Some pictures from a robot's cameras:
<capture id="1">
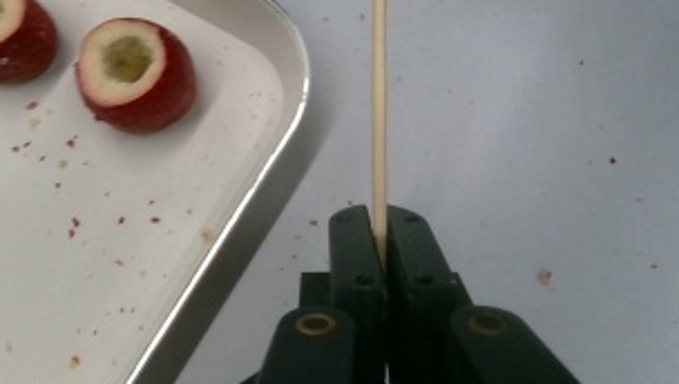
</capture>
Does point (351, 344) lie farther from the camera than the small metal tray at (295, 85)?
no
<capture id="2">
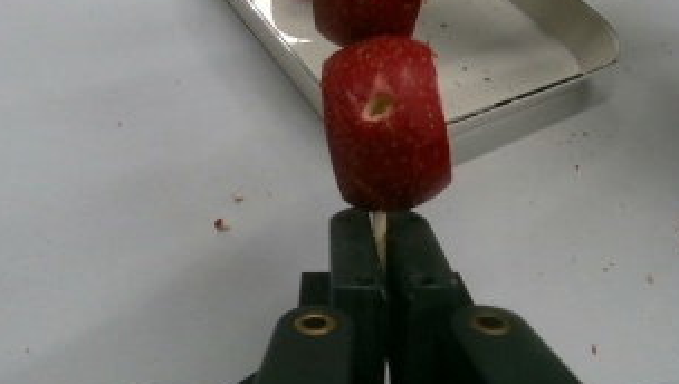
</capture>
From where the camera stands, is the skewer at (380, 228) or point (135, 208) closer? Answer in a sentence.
The skewer at (380, 228) is the nearer one.
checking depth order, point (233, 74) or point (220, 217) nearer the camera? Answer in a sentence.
That's point (220, 217).
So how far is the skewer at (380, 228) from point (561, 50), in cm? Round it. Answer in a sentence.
It comes to 18 cm.
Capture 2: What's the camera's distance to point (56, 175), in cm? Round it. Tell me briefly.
13 cm or so.
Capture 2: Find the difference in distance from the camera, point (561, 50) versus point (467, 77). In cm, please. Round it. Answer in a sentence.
My estimate is 3 cm.
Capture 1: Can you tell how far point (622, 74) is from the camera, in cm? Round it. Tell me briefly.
15 cm or so.
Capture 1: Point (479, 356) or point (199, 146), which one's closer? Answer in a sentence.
That's point (479, 356).
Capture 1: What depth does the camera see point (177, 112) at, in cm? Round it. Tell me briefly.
Depth: 14 cm.
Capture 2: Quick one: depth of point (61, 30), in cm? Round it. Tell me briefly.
Depth: 17 cm.
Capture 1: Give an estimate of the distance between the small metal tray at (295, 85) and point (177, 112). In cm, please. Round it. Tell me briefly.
roughly 3 cm
